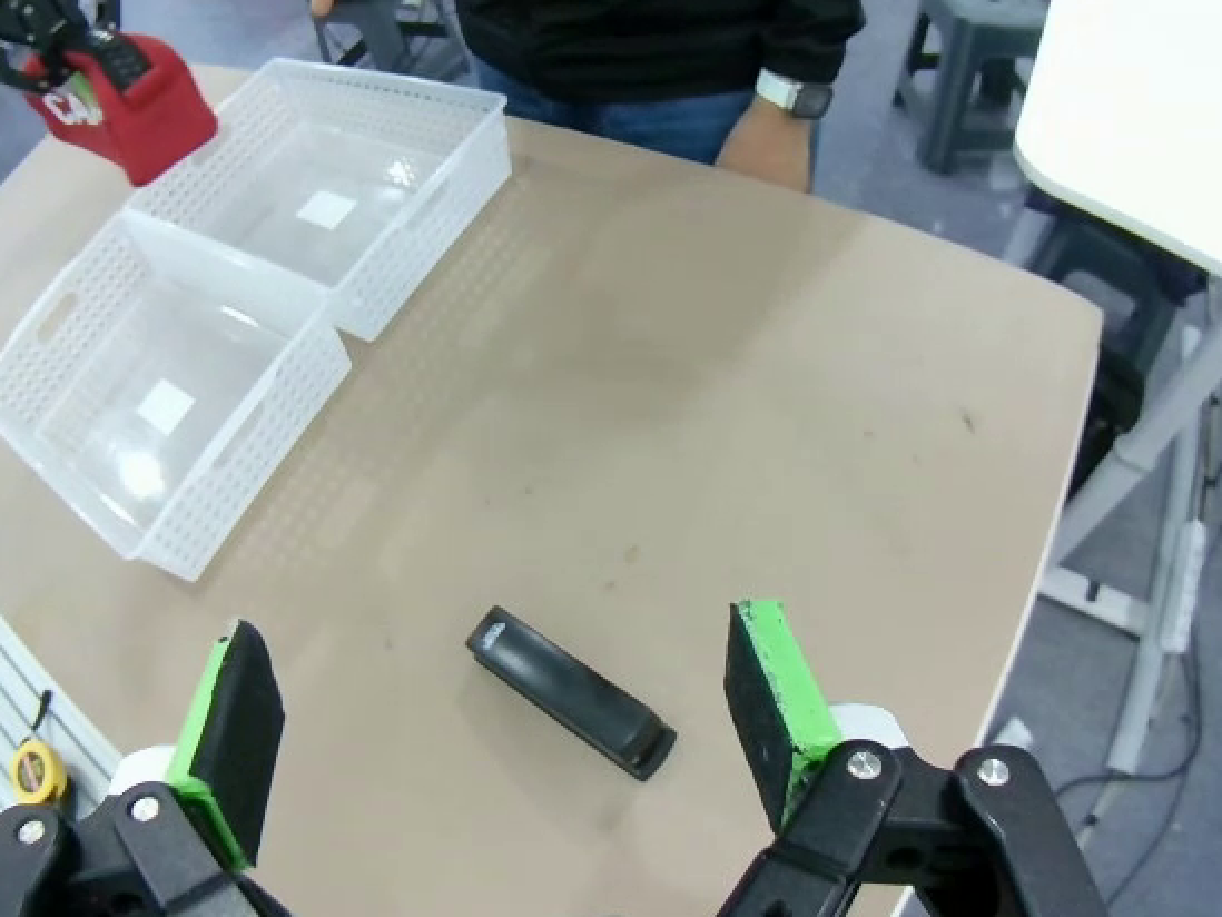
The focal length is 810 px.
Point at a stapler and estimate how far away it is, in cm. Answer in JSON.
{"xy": [568, 695], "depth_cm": 38.9}
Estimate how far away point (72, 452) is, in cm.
57.3
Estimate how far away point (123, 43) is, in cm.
41.1
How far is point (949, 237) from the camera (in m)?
1.649
